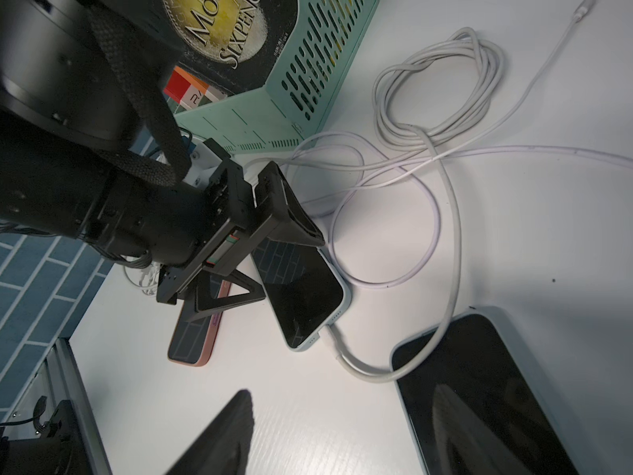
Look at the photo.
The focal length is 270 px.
From where this photo was taken, how far away is the point at (535, 411)? (in mm)
Answer:
128 millimetres
The phone @ (302, 296) to the connector @ (328, 334), how far? (in mm)
Answer:
45 millimetres
The point at (220, 305) farther than the point at (596, 168) by? (in mm)
Answer:
80 millimetres
Out of the point at (392, 321) and the phone @ (302, 296), which is closer in?
Answer:
the point at (392, 321)
is the point at (596, 193) nearer to camera compared to the point at (61, 109)
Answer:
no
